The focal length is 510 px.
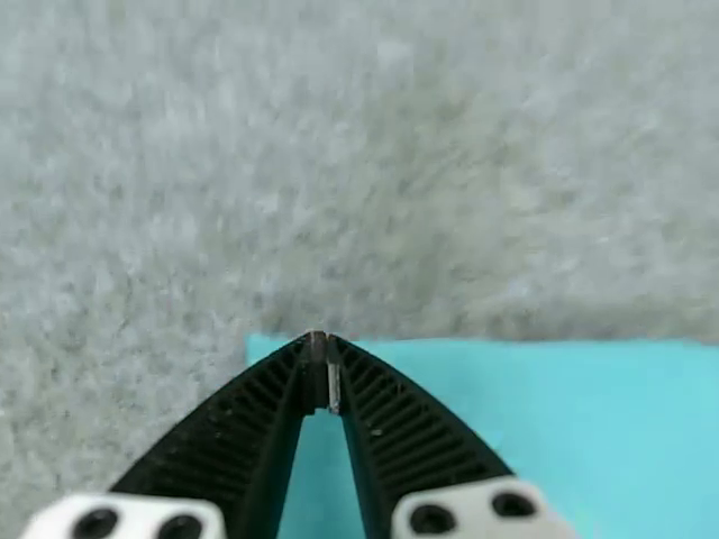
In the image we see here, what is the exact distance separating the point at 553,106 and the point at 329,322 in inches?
4.85

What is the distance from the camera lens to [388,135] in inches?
7.22

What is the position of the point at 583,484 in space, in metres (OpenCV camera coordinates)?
(0.076, 0.071, 0.163)

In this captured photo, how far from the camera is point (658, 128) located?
0.701ft

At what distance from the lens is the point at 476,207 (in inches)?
7.17

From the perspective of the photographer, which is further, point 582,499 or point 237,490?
point 582,499

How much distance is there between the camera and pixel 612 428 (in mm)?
170

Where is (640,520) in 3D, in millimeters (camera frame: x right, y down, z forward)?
(95, 83, 164)

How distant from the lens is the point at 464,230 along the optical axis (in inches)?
7.05

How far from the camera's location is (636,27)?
222 mm

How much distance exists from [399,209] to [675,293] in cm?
11.6

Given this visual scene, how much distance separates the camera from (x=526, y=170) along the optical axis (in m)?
0.191

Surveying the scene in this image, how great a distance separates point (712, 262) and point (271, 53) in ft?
0.627

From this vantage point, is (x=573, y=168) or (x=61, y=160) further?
(x=573, y=168)

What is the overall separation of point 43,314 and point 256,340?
60mm

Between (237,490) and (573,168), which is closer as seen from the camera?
(237,490)

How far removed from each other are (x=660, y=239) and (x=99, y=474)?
21.1cm

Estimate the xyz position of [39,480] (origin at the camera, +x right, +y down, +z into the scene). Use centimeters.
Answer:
(-8.1, 5.8, 13.6)

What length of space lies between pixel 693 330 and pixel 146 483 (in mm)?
201

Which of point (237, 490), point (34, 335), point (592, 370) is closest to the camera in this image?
point (237, 490)

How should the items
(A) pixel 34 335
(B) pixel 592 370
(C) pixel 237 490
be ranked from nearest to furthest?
1. (C) pixel 237 490
2. (A) pixel 34 335
3. (B) pixel 592 370

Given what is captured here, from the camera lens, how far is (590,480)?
0.164 meters

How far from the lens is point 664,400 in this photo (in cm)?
17.7
